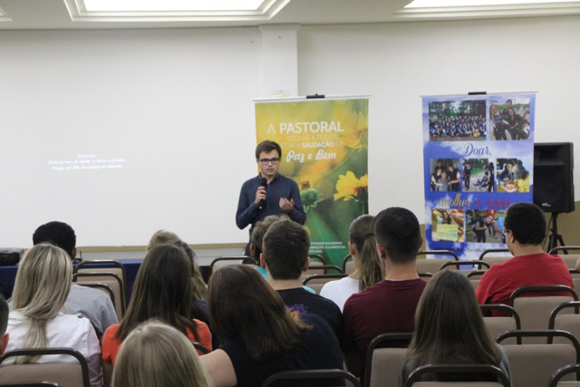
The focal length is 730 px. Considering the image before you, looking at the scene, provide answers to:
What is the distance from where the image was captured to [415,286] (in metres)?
3.19

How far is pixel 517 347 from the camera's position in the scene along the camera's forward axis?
2.79 meters

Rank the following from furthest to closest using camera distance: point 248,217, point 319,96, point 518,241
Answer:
point 319,96
point 248,217
point 518,241

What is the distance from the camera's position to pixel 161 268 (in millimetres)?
2938

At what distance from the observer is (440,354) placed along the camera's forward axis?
2.50 m

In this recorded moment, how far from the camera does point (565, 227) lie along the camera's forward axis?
9.29m

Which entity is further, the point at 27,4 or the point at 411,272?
the point at 27,4

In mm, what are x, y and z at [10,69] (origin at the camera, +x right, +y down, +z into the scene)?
(-3354, -1486, 8789)

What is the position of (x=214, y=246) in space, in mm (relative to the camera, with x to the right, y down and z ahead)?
(-929, 645, 8992)

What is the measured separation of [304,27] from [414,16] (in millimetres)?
1353

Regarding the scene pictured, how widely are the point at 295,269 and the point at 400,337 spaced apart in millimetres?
529

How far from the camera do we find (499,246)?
7.82 metres

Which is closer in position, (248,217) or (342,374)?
(342,374)

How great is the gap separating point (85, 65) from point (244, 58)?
192 centimetres

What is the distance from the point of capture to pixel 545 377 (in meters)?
2.78

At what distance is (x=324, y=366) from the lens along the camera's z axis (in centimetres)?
261

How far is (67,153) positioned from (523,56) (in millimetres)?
5776

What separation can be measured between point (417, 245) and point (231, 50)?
608 cm

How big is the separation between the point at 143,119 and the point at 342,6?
278 cm

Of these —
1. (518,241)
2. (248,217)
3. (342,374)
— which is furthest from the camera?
(248,217)

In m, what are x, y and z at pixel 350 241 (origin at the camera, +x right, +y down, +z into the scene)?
(0.33, 0.26, 4.03)

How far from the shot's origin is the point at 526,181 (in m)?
7.80
